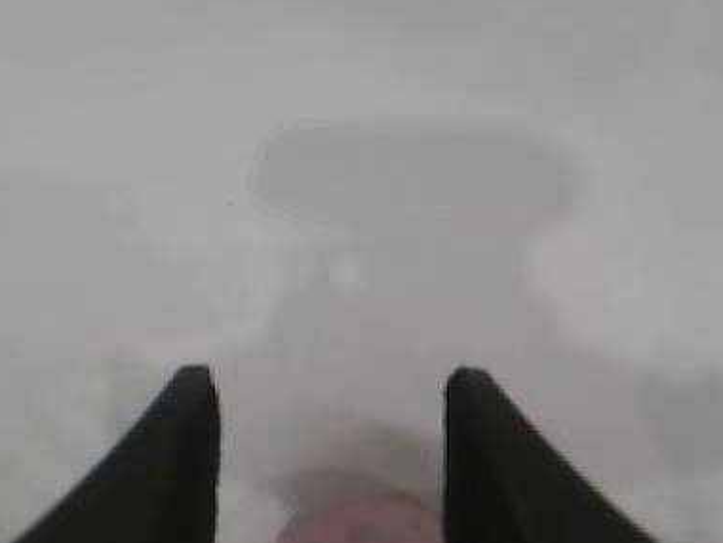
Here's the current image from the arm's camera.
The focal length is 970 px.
The distance between the lens and the surface at (x=250, y=498) is 30.4 centimetres.
The camera depth at the surface at (x=19, y=376) is 31.0 centimetres.
The direct distance between the surface at (x=655, y=126) and the surface at (x=19, y=376) works out to 21.2 centimetres.
The surface at (x=410, y=399) lies at a distance from the surface at (x=250, y=498) of about 5.7 centimetres.
Measured from the camera, the surface at (x=410, y=399) is 30.1 centimetres away.
Straight-line distance, the surface at (x=16, y=126) to the surface at (x=495, y=277): 16.1 centimetres.
The surface at (x=16, y=126) lies at roughly 31.3 centimetres from the camera.
